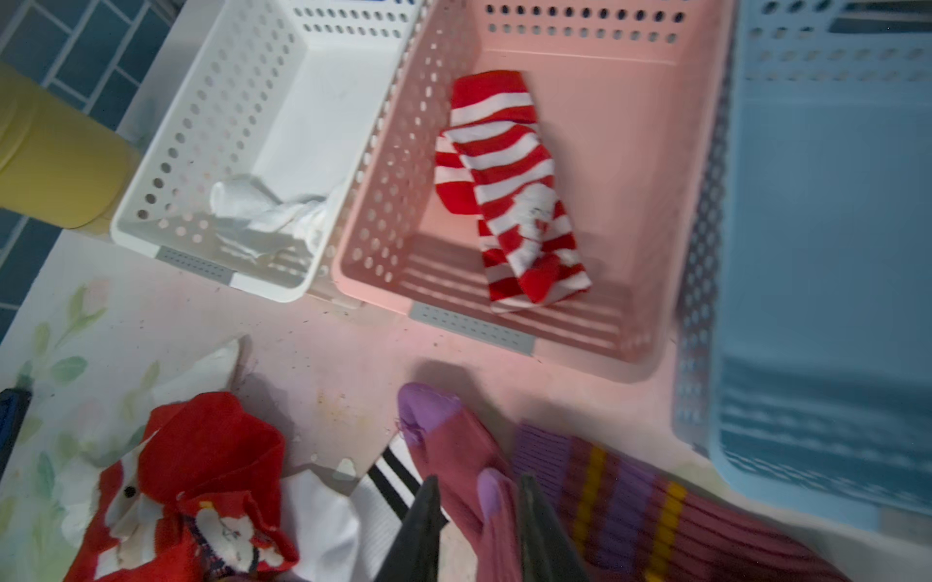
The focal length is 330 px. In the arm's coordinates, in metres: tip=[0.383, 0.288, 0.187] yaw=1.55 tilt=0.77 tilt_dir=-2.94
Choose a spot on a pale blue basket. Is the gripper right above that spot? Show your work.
Pale blue basket: at (804, 377)
Going straight down, the gripper lands at: (515, 436)
Gap right in the image ≈ 0.201 m
Gap up in the image ≈ 0.042 m
Image right, in the arm's axes = (cos(yaw), sin(yaw)) = (cos(1.55), sin(1.55)) = (0.021, 1.000)
Image up, in the arm's axes = (-sin(yaw), cos(yaw)) = (-1.000, 0.021)
Move = gap right × image right + gap up × image up = 0.201 × (0.021, 1.000) + 0.042 × (-1.000, 0.021) = (-0.038, 0.202) m
Goal = tip + move = (0.383, 0.288) + (-0.038, 0.202) = (0.345, 0.490) m
Distance to move = √((-0.038)² + 0.202²) = 0.206 m
Lined up (within 0.02 m)? 0.206 ≥ 0.02, so no
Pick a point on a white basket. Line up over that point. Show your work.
White basket: at (276, 105)
Going straight down, the gripper lands at: (515, 436)
Gap right in the image ≈ -0.255 m
Gap up in the image ≈ 0.318 m
Image right, in the arm's axes = (cos(yaw), sin(yaw)) = (cos(1.55), sin(1.55)) = (0.021, 1.000)
Image up, in the arm's axes = (-sin(yaw), cos(yaw)) = (-1.000, 0.021)
Move = gap right × image right + gap up × image up = -0.255 × (0.021, 1.000) + 0.318 × (-1.000, 0.021) = (-0.323, -0.248) m
Goal = tip + move = (0.383, 0.288) + (-0.323, -0.248) = (0.060, 0.040) m
Distance to move = √((-0.323)² + (-0.248)²) = 0.407 m
Lined up before moving (within 0.02 m)? 0.407 ≥ 0.02, so no
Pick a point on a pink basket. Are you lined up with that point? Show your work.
Pink basket: at (619, 63)
Going straight down, the gripper lands at: (515, 436)
Gap right in the image ≈ 0.108 m
Gap up in the image ≈ 0.315 m
Image right, in the arm's axes = (cos(yaw), sin(yaw)) = (cos(1.55), sin(1.55)) = (0.021, 1.000)
Image up, in the arm's axes = (-sin(yaw), cos(yaw)) = (-1.000, 0.021)
Move = gap right × image right + gap up × image up = 0.108 × (0.021, 1.000) + 0.315 × (-1.000, 0.021) = (-0.313, 0.115) m
Goal = tip + move = (0.383, 0.288) + (-0.313, 0.115) = (0.070, 0.403) m
Distance to move = √((-0.313)² + 0.115²) = 0.333 m
Lined up (within 0.02 m)? 0.333 ≥ 0.02, so no
